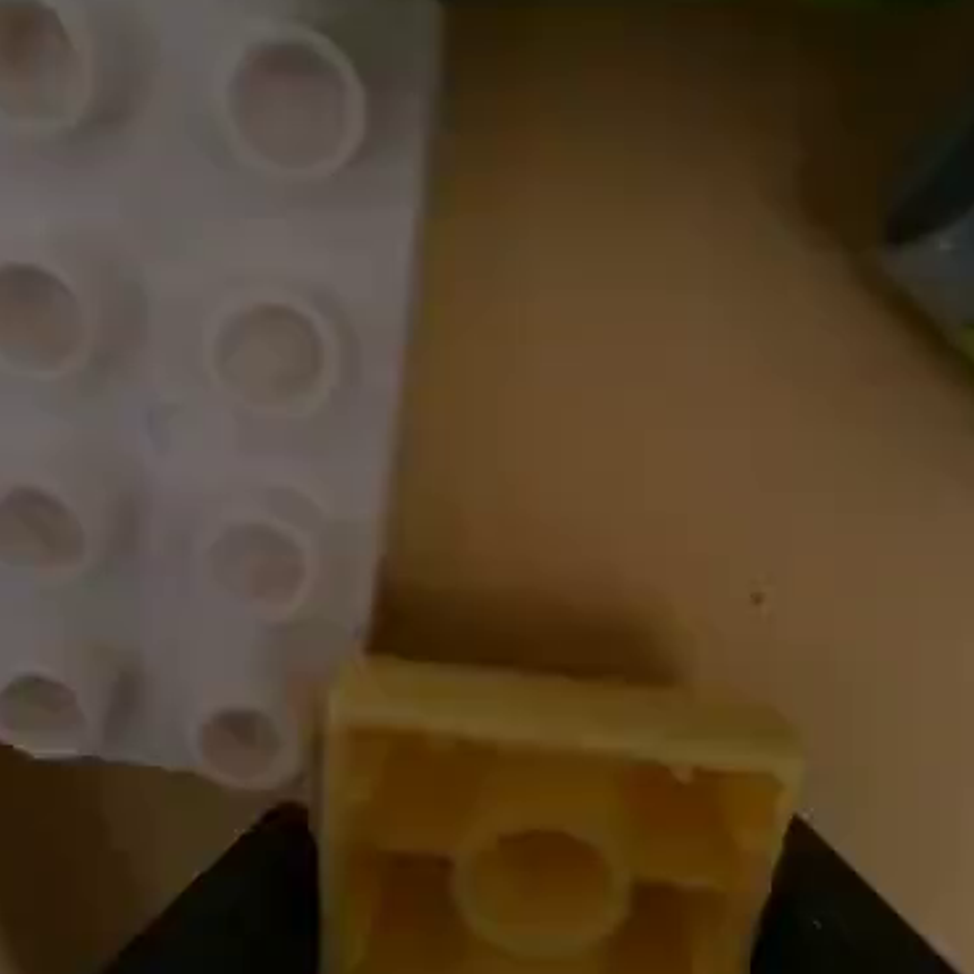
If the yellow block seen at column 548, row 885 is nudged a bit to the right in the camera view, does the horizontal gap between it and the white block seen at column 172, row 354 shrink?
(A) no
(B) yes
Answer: A
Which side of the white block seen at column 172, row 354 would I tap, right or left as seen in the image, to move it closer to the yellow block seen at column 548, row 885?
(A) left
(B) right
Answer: A
